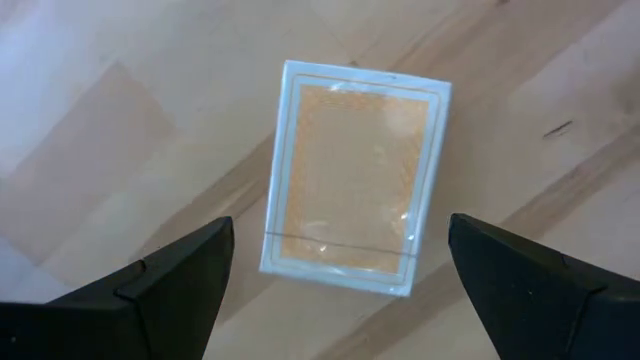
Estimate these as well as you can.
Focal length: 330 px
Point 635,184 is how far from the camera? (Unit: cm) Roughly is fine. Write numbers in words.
Fourteen centimetres
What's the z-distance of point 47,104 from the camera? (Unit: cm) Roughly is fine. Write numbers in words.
Sixteen centimetres
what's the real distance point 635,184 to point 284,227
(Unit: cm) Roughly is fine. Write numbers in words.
Sixteen centimetres
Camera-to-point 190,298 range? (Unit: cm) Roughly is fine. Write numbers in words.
Eight centimetres
